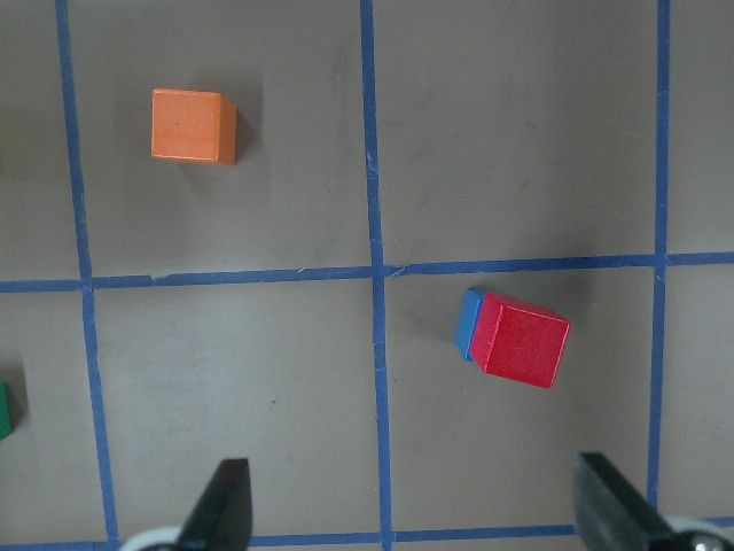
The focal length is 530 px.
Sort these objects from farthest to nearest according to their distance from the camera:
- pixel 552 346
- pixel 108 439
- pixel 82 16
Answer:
1. pixel 108 439
2. pixel 82 16
3. pixel 552 346

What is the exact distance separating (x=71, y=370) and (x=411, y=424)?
0.966 ft

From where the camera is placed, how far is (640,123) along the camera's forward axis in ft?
1.411

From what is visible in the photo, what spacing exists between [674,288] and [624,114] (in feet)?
0.495

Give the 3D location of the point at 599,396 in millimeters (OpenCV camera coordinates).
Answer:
(198, 104, 459)

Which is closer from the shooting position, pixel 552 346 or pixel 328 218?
pixel 552 346

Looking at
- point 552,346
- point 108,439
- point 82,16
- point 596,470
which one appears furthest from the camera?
point 108,439

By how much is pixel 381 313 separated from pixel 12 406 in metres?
0.329

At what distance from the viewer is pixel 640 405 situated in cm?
46.0

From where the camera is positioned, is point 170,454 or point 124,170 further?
point 170,454

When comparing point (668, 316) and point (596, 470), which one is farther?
point (668, 316)

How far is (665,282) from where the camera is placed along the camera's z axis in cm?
44.6

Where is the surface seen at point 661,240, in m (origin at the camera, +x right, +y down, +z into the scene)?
(0.242, -0.029, 0.442)

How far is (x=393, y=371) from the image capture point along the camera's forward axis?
45.6 centimetres

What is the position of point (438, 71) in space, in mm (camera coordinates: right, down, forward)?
(55, -162, 425)

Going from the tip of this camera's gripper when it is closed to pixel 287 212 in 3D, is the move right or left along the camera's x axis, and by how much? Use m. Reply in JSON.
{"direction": "left", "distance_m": 0.079}

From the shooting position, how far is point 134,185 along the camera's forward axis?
0.436 metres

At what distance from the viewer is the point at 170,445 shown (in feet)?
1.521

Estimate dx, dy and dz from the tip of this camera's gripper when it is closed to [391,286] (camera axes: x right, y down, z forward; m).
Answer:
(0.007, -0.049, 0.286)

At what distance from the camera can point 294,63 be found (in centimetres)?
42.4

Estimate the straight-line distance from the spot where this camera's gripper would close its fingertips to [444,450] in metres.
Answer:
0.323

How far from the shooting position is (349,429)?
46.2 centimetres

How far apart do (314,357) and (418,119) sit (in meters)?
0.214

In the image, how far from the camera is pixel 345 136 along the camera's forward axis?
0.431m

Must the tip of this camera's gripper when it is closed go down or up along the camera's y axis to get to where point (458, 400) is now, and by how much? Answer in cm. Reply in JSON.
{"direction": "down", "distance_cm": 4.9}

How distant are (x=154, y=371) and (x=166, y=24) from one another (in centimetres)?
28.3

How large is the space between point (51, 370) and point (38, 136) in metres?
0.196
